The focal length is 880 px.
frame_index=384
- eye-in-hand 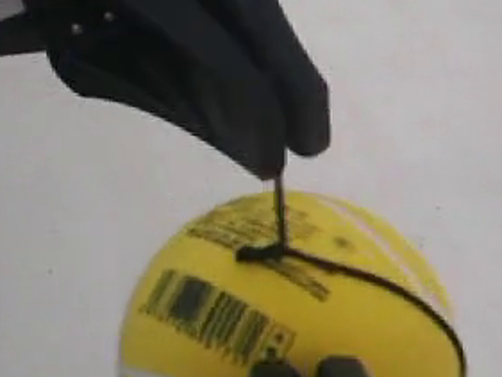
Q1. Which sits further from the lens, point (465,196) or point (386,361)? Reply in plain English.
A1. In terms of distance to the camera, between point (386,361) and point (465,196) the larger belongs to point (465,196).

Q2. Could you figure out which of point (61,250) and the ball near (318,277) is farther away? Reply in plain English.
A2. Ranking point (61,250) and the ball near (318,277) by depth, the farther comes out as point (61,250).

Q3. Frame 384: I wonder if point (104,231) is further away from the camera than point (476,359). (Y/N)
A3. Y

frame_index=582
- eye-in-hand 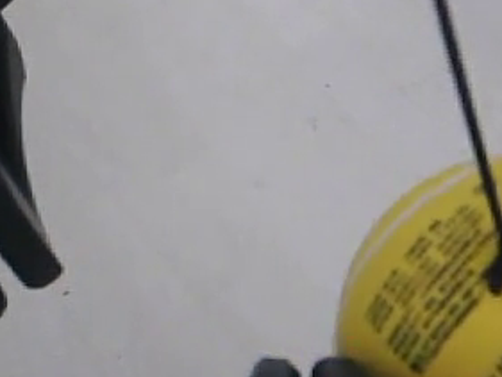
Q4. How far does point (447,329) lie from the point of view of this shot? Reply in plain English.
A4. Judging by eye, point (447,329) is 10.7 cm from the camera.

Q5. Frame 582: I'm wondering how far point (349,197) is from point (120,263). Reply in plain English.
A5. The real-world distance between point (120,263) and point (349,197) is approximately 9.9 cm.

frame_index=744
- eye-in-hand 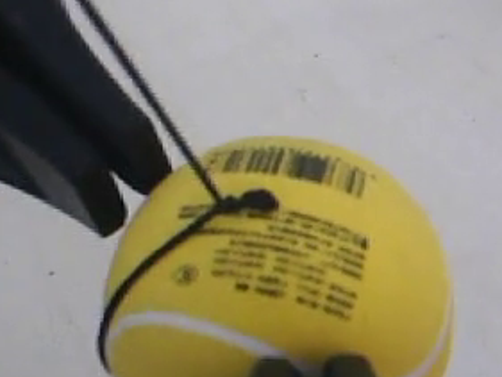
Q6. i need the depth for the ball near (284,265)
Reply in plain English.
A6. The range from the camera to the ball near (284,265) is 11.8 cm.

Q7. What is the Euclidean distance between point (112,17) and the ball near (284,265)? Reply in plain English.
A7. A straight line from point (112,17) to the ball near (284,265) would be 36.7 cm long.

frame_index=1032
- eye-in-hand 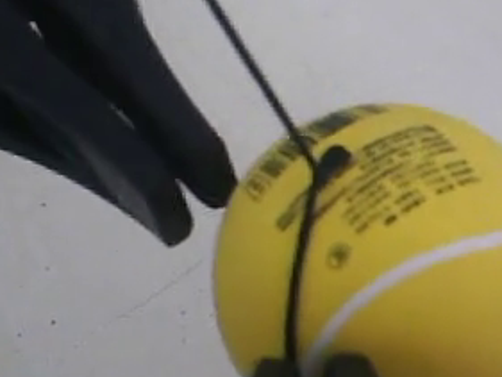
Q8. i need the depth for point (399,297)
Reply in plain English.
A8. Along the camera's viewing axis, point (399,297) is 11.2 cm out.

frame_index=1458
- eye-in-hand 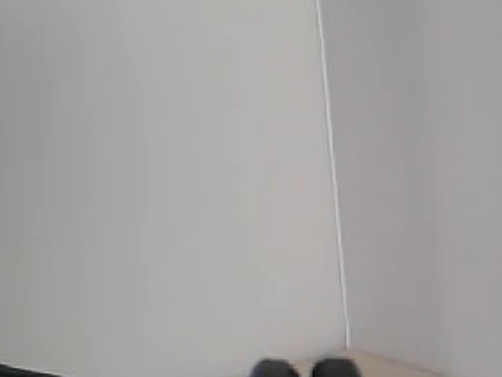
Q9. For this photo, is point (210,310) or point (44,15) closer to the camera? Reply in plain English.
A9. Of point (210,310) and point (44,15), nearest the camera position is point (44,15).

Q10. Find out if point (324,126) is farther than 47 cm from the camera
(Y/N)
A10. Y

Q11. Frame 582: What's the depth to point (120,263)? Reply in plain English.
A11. Along the camera's viewing axis, point (120,263) is 37.1 cm out.

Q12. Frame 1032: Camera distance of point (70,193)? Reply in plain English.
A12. The range from the camera to point (70,193) is 37.8 cm.

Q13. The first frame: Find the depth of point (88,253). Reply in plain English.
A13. The camera sees point (88,253) at a depth of 42.7 cm.

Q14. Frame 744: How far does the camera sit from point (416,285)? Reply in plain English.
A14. The distance from the camera to point (416,285) comes out to 12.3 cm.

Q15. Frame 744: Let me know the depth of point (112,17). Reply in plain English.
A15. Point (112,17) lies at roughly 46.3 cm from the camera.

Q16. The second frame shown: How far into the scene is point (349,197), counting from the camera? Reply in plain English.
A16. The estimated depth of point (349,197) from the camera is 35.8 cm.

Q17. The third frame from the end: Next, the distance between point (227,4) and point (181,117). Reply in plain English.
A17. The 3D distance between point (227,4) and point (181,117) comes to 7.6 cm.

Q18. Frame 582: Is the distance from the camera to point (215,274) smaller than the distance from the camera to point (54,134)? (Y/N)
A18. Y

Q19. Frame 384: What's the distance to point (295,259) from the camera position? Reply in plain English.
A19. The range from the camera to point (295,259) is 12.1 cm.

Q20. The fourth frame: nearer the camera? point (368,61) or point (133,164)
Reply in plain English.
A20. Depth-wise, of point (368,61) and point (133,164), the nearer is point (133,164).

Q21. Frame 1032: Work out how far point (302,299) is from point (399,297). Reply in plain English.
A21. A string stretched from point (302,299) to point (399,297) would measure 1.3 cm.

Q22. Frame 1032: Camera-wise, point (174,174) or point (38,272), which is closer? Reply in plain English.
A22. Of point (174,174) and point (38,272), the shallower in depth is point (174,174).

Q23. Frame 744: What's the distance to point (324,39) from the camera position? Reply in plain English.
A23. The camera is separated from point (324,39) by 40.1 cm.

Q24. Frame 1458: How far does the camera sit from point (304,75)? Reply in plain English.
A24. The distance from the camera to point (304,75) comes out to 110.4 cm.

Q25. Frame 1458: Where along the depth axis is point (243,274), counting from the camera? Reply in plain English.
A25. Looking through the camera, point (243,274) is about 107.5 cm away.

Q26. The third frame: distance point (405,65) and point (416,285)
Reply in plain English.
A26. Point (416,285) lies at a distance from point (405,65) of about 26.3 cm.

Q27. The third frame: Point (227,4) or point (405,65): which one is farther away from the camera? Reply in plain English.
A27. From the camera's viewpoint, the farther of point (227,4) and point (405,65) is point (227,4).

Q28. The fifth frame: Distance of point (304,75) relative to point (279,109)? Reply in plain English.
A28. The distance separating point (279,109) and point (304,75) is roughly 5.8 cm.

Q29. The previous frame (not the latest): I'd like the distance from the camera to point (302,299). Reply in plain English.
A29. From where the picture was taken, point (302,299) is about 11.7 cm away.

